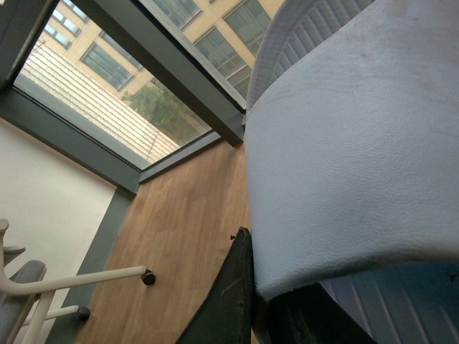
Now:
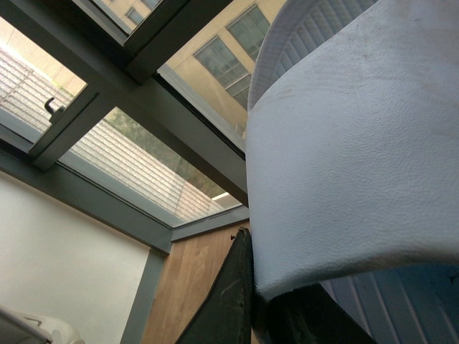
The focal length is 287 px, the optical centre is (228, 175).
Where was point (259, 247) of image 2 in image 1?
on the gripper
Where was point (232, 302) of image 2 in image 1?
on the gripper
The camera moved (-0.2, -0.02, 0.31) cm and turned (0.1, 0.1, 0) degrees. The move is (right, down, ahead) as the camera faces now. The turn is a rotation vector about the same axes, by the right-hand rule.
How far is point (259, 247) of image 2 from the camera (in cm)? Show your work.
Same point in image 1: it moves with the camera, so can't triangulate
Estimated depth ≈ 8.1 cm
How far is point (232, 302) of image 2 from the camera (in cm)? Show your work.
Same point in image 1: it moves with the camera, so can't triangulate
Estimated depth ≈ 6.4 cm
